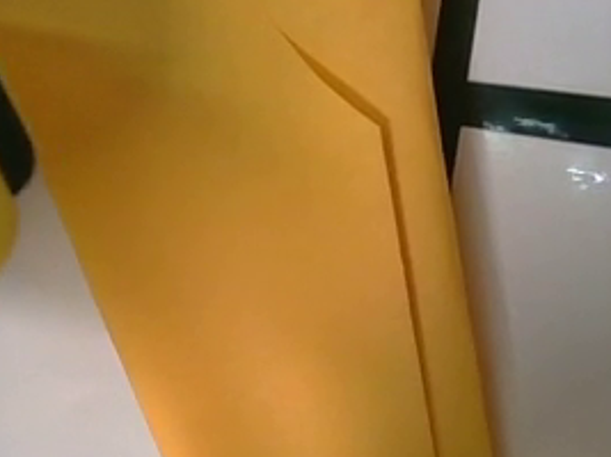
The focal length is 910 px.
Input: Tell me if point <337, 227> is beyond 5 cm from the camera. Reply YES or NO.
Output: YES
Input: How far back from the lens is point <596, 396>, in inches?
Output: I'd say 3.0 in.
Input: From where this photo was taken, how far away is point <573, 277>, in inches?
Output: Around 3.0 in.
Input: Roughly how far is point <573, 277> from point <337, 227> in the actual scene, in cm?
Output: About 2.4 cm.
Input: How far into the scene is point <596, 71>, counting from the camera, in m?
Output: Looks like 0.074 m.
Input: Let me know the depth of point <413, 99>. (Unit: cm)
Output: Roughly 8.3 cm from the viewpoint.
